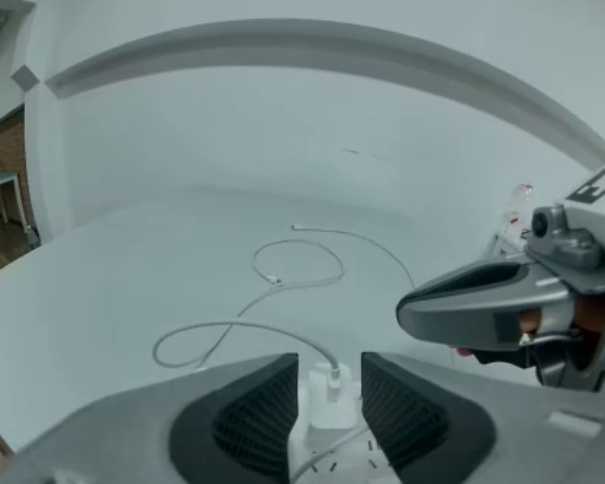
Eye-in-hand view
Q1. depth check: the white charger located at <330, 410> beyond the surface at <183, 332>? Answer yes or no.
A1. No

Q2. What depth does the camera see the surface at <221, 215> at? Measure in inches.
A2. 25.3 in

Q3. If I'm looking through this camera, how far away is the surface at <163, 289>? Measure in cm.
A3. 30.8 cm

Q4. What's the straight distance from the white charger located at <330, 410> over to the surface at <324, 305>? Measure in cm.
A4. 20.8 cm

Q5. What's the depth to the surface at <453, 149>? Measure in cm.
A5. 83.4 cm

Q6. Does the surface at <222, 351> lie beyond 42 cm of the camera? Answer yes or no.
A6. No

